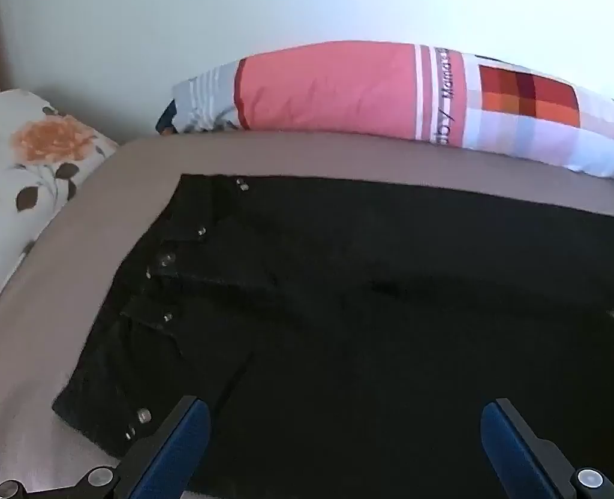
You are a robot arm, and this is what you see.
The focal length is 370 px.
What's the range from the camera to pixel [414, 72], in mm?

around 499 millimeters

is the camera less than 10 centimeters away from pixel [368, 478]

no

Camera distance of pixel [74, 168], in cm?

around 53.9 centimeters

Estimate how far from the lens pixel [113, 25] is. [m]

around 0.585 meters

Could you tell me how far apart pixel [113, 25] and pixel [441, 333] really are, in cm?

around 80.9 centimeters

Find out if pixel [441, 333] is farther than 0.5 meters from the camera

no

